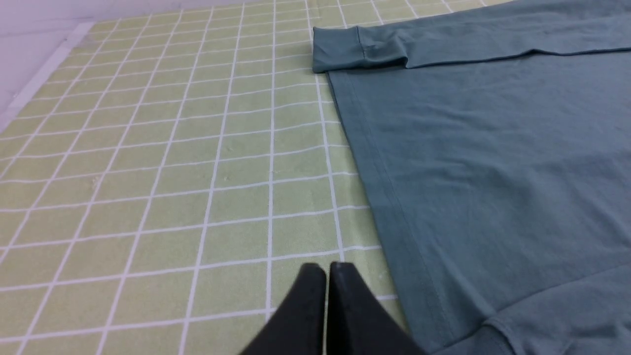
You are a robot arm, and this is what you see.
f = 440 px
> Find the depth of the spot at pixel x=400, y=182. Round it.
Approximately 13 inches.
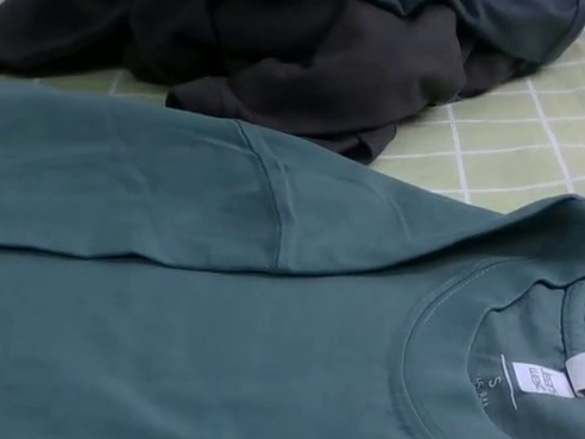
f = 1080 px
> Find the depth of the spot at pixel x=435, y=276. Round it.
Approximately 17 inches.
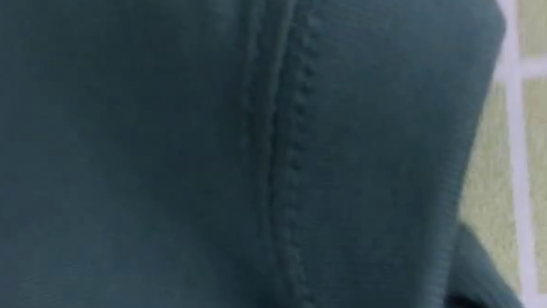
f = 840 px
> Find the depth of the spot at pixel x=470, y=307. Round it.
Approximately 5 inches.
